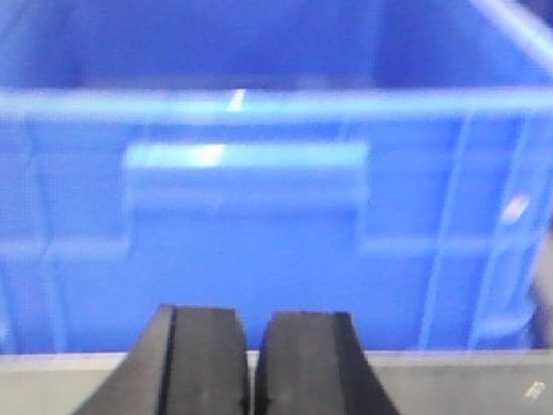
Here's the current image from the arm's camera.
depth of pixel [54, 400]
[inches] Tell me briefly.

The depth is 14.4 in.

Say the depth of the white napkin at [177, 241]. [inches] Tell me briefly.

I can't spot any white napkin.

Is there a blue bin in this image?

Yes.

In terms of depth, which comes first from the camera: pixel [168, 386] or pixel [537, 203]? Tell me briefly.

Pixel [168, 386] is the nearer one.

